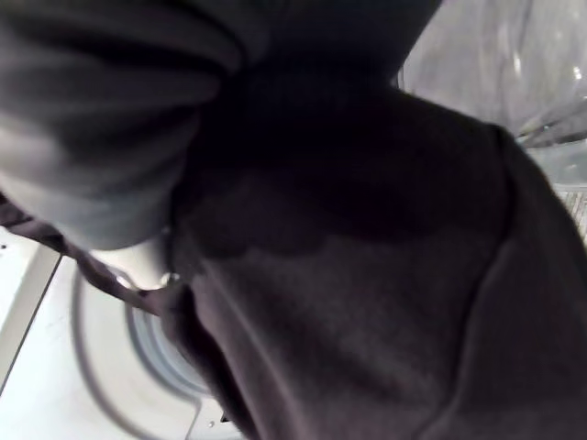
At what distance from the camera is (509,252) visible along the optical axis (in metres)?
0.074

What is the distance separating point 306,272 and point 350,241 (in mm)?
17

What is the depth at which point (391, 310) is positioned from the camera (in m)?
0.069

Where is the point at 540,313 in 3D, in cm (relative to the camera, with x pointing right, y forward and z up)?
(6.4, 7.2, -2.0)

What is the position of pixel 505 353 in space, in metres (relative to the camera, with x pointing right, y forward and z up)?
(0.049, 0.064, -0.026)

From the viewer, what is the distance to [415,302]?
0.072m

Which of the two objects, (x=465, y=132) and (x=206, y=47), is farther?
(x=465, y=132)

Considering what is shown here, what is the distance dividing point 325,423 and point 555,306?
0.213 feet

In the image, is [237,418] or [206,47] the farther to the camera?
[237,418]

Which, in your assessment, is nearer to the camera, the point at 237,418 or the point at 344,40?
the point at 344,40

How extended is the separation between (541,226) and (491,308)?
3.0 centimetres

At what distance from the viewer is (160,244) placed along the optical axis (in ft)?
0.278

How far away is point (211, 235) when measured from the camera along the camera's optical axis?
3.06 inches

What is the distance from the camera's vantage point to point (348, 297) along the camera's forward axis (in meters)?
0.070

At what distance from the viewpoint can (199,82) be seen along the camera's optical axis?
0.190 feet

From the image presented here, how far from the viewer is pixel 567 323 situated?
0.071m

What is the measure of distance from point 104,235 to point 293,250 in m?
0.049

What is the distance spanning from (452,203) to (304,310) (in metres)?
0.051

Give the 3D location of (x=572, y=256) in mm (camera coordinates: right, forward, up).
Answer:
(78, 78, -5)

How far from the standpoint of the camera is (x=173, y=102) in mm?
57

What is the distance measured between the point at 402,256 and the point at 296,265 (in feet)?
0.094
